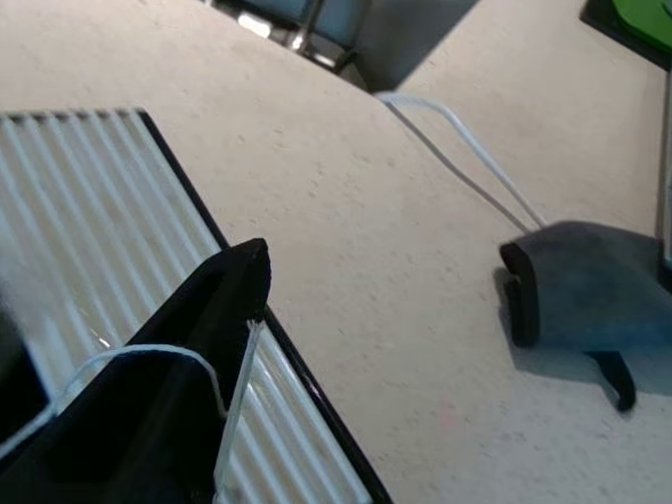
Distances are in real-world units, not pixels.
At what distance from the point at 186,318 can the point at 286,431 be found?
7.3cm

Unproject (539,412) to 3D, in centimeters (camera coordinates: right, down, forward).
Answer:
(11.1, 8.8, 38.9)

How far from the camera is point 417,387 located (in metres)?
0.379

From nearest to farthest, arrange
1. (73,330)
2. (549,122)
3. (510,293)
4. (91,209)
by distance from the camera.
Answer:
1. (73,330)
2. (91,209)
3. (510,293)
4. (549,122)

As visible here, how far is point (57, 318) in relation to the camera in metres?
0.173

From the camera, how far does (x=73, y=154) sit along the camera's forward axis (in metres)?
0.210

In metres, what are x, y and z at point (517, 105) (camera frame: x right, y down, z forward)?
(0.162, -0.131, 0.644)

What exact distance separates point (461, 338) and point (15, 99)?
0.904ft

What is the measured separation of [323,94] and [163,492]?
476 millimetres

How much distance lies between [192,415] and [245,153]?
0.381 metres

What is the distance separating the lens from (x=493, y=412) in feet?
1.249

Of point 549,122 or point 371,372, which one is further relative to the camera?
point 549,122

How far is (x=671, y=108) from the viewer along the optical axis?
704 millimetres

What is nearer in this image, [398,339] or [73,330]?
[73,330]

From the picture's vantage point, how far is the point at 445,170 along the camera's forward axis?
52.4 centimetres

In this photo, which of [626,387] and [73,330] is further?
[626,387]

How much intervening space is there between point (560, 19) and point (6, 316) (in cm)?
78.8

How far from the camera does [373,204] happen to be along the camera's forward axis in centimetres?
47.2

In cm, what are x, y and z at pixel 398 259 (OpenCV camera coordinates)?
(3.9, 0.4, 44.3)

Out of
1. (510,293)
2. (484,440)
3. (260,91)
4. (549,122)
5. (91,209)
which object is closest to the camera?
(91,209)

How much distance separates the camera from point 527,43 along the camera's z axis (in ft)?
2.450

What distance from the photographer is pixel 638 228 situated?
0.558 metres

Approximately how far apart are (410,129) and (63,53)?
0.226m
